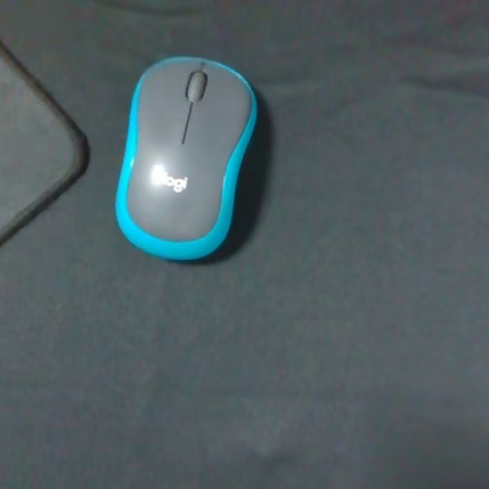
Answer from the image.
Query: The mouse near column 186, row 157 — depth? Tell me briefly.
Result: Looks like 307 mm.
Query: The mouse near column 186, row 157 — real length? Tell me briefly.
Result: Roughly 97 mm.
Query: I'm curious how wide the mouse near column 186, row 157 is. Tell me briefly.
Result: 53 mm
